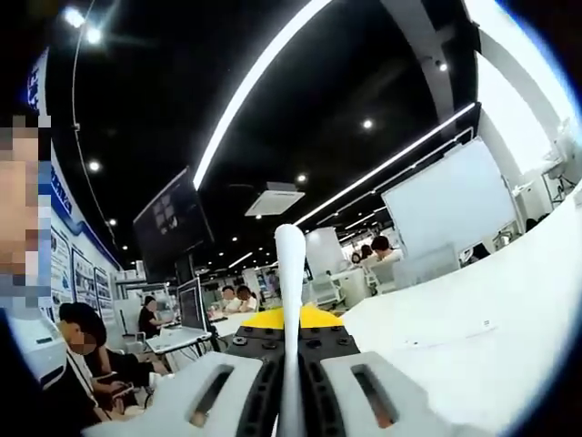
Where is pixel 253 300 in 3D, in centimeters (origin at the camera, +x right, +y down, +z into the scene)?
(-55.2, 114.7, 255.8)

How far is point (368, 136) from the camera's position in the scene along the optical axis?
10.376 ft

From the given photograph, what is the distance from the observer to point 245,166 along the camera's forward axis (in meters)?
3.138

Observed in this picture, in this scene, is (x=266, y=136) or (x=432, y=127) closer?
(x=266, y=136)

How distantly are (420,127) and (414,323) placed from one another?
166.30 inches

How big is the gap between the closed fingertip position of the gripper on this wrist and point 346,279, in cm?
370.9

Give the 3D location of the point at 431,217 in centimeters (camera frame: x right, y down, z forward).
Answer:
(89.1, -2.6, 98.4)

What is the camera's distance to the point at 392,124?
2916mm

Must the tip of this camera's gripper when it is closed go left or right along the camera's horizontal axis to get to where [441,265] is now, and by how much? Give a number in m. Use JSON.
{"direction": "right", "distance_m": 0.804}

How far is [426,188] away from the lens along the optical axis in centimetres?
100.6

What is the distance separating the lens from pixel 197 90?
159.3 centimetres

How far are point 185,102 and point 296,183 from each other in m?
2.659

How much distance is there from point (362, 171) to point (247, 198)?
9.082ft

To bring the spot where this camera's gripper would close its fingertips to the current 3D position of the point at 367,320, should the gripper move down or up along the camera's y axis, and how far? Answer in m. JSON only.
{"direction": "down", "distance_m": 0.361}

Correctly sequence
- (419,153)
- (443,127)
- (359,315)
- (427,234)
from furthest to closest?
(419,153) → (443,127) → (427,234) → (359,315)

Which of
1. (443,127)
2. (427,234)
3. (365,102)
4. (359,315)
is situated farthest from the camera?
(443,127)

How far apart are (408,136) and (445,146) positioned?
1.582 meters

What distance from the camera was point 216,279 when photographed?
17.911 feet

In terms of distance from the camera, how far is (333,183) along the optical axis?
448.6 centimetres

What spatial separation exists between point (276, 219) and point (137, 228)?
462.3 centimetres

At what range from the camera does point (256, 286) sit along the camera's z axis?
534.2cm

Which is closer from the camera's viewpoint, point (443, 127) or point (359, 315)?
point (359, 315)

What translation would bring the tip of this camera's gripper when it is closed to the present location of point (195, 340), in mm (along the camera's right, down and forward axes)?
(-381, 403, 433)

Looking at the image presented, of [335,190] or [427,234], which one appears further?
[335,190]

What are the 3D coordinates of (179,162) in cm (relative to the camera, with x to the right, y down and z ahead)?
(-166.7, -87.4, 240.8)

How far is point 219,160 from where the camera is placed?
2.791 meters

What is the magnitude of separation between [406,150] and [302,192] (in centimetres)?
242.3
